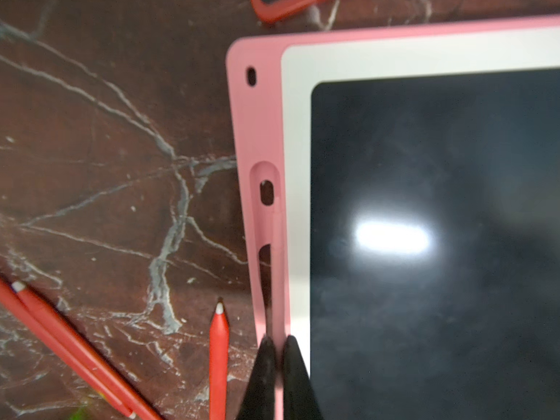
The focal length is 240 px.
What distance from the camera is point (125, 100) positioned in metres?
0.077

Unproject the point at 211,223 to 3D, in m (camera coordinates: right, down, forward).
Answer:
(-0.027, 0.005, 0.094)

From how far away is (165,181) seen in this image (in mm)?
88

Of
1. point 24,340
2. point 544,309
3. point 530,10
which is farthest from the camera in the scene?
point 24,340

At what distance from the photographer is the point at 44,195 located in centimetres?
9.2

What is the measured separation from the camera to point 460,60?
6.7cm

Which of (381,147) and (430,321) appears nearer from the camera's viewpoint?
(381,147)

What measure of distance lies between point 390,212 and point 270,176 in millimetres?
43

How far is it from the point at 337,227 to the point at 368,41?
0.054 metres

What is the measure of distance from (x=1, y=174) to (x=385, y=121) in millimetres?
136

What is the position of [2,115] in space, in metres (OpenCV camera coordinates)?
(-0.093, -0.030, 0.081)

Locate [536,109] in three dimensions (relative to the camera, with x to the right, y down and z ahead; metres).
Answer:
(0.075, -0.028, 0.072)

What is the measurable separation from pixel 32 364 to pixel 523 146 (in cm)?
23.7

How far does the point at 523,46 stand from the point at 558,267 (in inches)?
3.05

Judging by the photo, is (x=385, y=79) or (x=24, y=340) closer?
(x=385, y=79)

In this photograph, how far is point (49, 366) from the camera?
13.1 cm

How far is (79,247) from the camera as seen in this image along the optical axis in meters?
0.100

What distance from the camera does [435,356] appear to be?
0.113 meters

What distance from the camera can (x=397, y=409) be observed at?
0.424 ft

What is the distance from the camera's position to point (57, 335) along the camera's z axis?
0.116 m

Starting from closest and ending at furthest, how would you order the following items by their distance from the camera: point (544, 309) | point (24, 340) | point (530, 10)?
1. point (530, 10)
2. point (544, 309)
3. point (24, 340)

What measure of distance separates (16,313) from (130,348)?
0.052 m

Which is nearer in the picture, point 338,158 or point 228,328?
point 338,158
